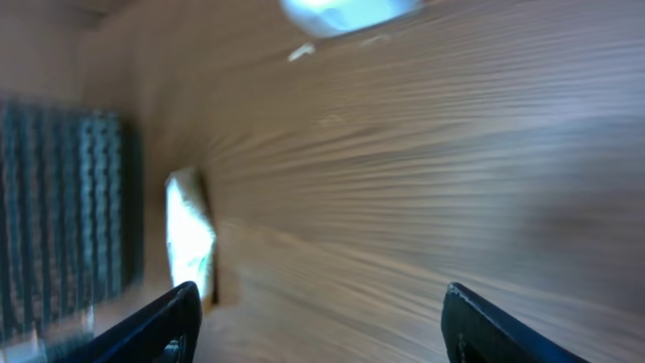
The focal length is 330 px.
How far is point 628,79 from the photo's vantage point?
0.636ft

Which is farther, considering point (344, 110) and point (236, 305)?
point (236, 305)

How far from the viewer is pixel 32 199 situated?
0.48m

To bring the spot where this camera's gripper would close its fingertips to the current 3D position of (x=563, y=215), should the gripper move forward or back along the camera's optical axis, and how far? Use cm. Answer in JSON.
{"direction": "forward", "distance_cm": 12.3}

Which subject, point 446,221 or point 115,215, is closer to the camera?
point 446,221

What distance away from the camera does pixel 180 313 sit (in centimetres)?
8.2

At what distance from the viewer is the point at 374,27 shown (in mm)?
298

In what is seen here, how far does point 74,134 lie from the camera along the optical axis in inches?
20.50

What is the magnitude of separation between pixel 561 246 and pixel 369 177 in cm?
15.6

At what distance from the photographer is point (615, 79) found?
19.8cm

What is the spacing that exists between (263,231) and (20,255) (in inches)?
14.98

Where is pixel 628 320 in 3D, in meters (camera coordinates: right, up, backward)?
(0.191, -0.086, -0.201)

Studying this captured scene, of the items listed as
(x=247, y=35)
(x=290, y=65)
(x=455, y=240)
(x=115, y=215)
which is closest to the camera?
(x=455, y=240)

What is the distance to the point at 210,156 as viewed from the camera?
1.557 feet

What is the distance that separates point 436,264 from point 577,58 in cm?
17.7

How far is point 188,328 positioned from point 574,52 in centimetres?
26.4

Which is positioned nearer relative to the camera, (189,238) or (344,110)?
(344,110)

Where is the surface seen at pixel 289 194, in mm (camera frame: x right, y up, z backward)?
(-34, -16, -378)

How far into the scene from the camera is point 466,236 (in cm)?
25.8

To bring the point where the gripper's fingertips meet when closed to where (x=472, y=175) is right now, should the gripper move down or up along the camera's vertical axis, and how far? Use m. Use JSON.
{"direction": "up", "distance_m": 0.038}

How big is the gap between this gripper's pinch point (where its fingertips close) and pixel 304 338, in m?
0.32

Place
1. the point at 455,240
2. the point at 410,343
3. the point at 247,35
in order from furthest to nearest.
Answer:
1. the point at 247,35
2. the point at 410,343
3. the point at 455,240

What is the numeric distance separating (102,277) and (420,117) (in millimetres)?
607

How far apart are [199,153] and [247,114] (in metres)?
0.13

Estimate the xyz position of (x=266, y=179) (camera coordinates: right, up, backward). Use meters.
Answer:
(-0.065, 0.000, -0.402)

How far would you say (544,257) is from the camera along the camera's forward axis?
0.23m

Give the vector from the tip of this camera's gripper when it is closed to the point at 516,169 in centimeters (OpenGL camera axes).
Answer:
(14.2, 4.2, -13.9)
